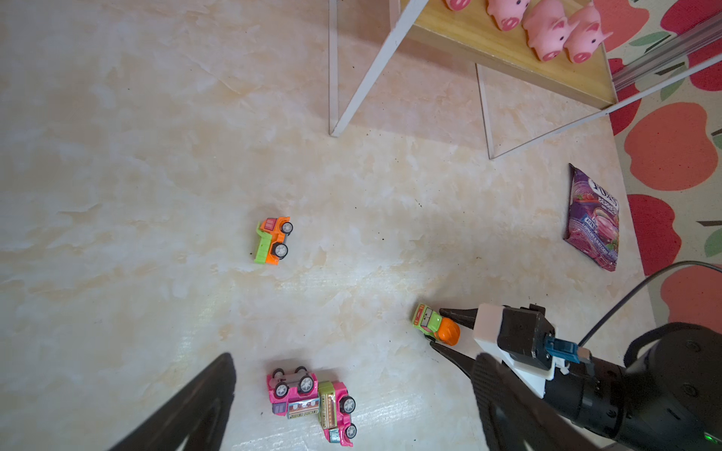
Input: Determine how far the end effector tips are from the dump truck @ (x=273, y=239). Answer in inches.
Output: 7.0 in
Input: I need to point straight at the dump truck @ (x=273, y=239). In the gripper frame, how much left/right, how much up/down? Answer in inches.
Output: 3.1 in left, 1.6 in down
